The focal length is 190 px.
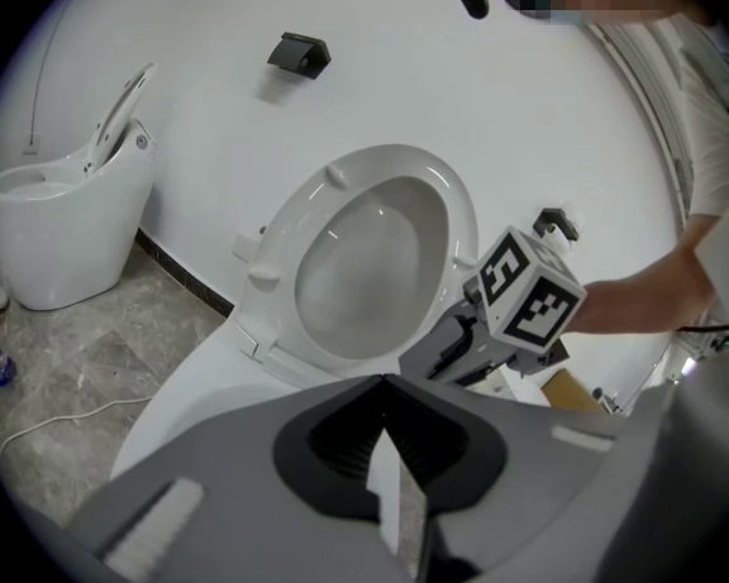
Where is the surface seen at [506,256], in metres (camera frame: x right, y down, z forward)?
(0.119, -0.029, 0.135)

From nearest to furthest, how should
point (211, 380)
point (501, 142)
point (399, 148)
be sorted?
point (211, 380) < point (399, 148) < point (501, 142)

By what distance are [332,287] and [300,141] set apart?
0.545m

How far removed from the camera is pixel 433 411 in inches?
2.68

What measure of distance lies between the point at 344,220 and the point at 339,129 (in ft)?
1.481

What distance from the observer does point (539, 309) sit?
10.8cm

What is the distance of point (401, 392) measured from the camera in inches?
3.53

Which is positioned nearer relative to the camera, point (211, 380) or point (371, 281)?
point (211, 380)

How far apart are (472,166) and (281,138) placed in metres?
0.655

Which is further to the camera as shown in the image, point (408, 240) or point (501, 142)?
point (501, 142)

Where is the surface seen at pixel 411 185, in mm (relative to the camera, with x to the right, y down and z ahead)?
(77, -176, 283)

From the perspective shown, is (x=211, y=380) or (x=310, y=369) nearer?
(x=211, y=380)

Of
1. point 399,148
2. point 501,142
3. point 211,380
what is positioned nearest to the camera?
point 211,380

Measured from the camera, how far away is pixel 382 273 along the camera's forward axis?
346mm

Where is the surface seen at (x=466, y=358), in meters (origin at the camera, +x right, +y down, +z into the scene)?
(0.103, 0.069, 0.174)

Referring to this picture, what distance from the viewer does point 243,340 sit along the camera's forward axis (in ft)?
0.937

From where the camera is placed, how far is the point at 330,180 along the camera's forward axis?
0.874 feet

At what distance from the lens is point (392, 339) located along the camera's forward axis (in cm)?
32.2

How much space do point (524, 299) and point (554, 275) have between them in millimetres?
29

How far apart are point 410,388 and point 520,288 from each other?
0.100m

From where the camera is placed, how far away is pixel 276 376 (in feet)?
0.966

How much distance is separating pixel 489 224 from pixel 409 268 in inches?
18.53

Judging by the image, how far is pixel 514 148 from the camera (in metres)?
0.464
